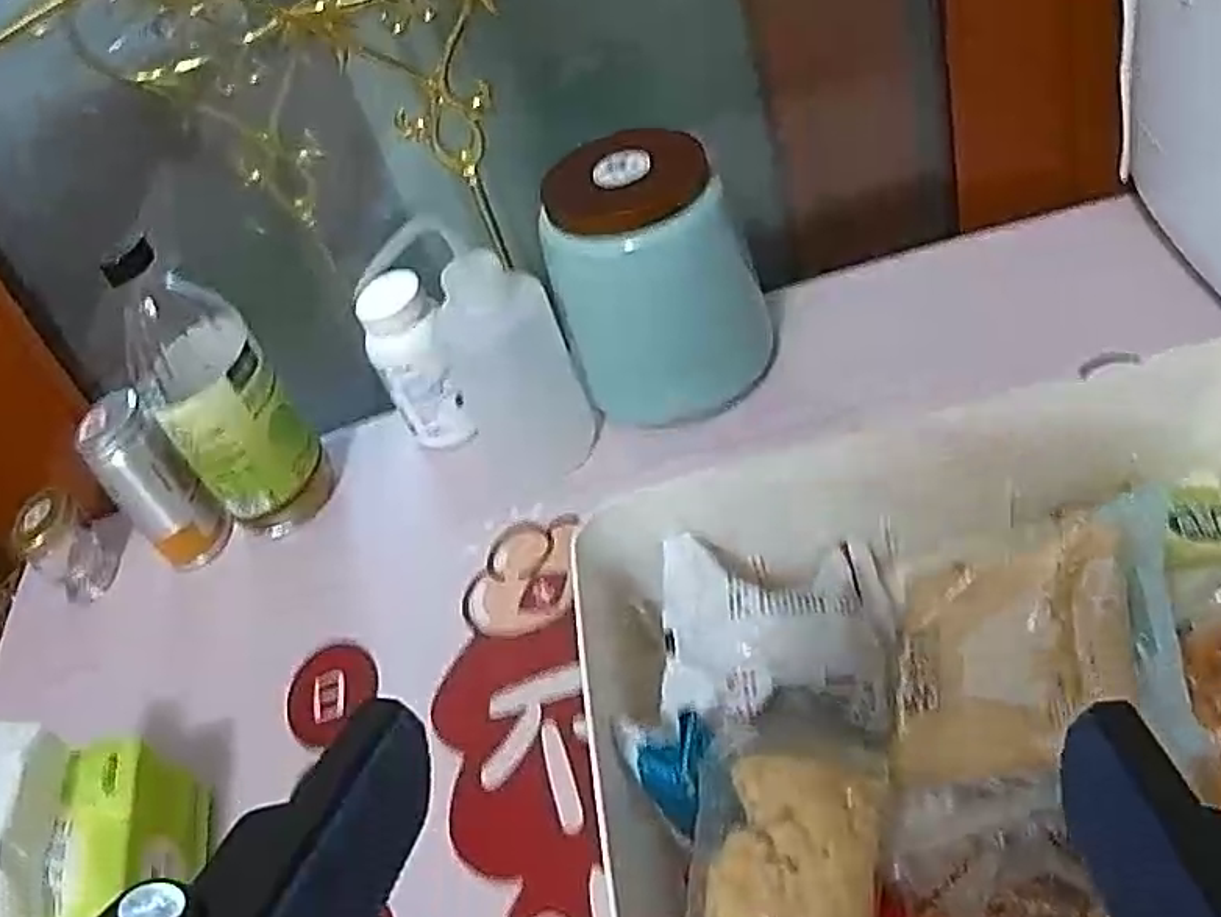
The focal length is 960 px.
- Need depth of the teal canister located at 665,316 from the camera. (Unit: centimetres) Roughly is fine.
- 48 centimetres
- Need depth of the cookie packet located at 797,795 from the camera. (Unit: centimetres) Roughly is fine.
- 31 centimetres
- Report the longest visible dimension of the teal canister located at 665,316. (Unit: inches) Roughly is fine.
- 6 inches
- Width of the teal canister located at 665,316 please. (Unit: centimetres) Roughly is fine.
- 10 centimetres
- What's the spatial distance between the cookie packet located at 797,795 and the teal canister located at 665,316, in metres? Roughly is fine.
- 0.26 metres
